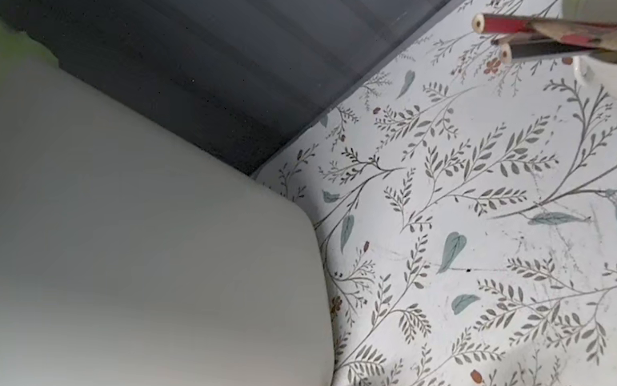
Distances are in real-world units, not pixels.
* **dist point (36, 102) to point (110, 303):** 4.3 inches
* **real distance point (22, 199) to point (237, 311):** 5.2 inches
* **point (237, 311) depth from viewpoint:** 14.7 inches
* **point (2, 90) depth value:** 12.9 inches
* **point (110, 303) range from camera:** 12.6 inches
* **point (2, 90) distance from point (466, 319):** 11.3 inches
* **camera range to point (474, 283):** 13.9 inches
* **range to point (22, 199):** 12.0 inches
